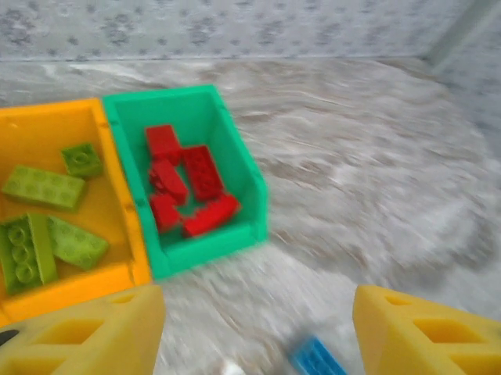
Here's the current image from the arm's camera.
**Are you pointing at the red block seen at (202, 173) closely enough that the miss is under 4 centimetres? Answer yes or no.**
No.

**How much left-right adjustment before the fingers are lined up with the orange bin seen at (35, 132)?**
21.1 centimetres left.

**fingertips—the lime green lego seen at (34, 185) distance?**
Approximately 29.5 centimetres.

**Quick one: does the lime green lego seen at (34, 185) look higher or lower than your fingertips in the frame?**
Higher.

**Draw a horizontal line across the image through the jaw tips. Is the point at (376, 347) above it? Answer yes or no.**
No.

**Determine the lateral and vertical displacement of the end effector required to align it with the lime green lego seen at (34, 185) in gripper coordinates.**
21.6 centimetres left, 5.2 centimetres down.

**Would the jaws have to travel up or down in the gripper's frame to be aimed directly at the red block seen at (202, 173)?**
Down.

